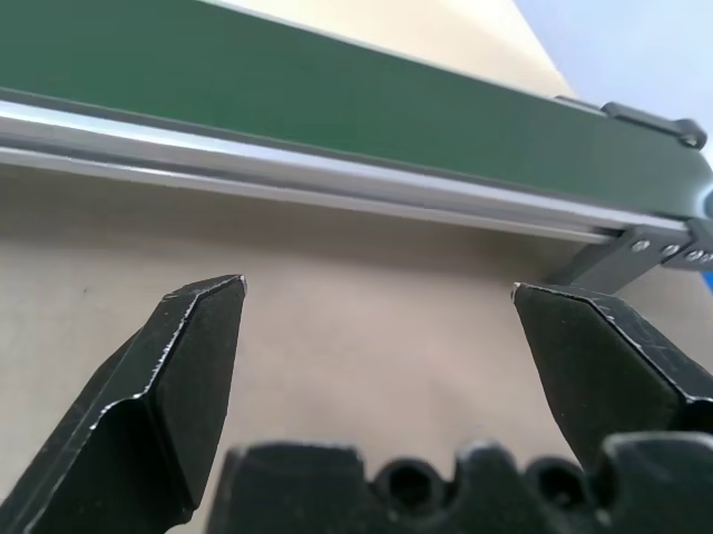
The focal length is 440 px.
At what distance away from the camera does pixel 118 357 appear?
0.207 feet

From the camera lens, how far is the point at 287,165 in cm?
15.4

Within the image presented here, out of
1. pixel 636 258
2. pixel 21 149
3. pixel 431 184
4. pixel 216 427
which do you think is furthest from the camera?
pixel 636 258

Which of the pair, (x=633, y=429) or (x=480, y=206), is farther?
(x=480, y=206)

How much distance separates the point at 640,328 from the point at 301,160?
0.12m

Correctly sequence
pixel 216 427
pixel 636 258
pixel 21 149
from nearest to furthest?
pixel 216 427 → pixel 21 149 → pixel 636 258

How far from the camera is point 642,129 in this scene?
0.29m

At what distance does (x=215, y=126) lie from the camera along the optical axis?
14.7 centimetres

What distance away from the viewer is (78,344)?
0.14 metres

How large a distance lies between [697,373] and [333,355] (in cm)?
12.1

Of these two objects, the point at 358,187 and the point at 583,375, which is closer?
the point at 583,375

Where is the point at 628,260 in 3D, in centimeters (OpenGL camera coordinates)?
(15.4, 0.3, -24.1)

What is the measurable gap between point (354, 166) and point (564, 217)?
114 mm

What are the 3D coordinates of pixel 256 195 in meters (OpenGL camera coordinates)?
(-0.035, 0.026, -0.162)

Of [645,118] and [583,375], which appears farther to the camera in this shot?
[645,118]

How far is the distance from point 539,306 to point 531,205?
120 millimetres

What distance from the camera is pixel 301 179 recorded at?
0.16m

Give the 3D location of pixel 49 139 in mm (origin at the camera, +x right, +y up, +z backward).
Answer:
(-91, 38, -131)

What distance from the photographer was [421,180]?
177 mm

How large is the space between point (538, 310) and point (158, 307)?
75 millimetres

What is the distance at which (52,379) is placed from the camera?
0.13 m

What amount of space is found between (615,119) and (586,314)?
0.888 feet

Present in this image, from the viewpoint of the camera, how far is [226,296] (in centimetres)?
8.9
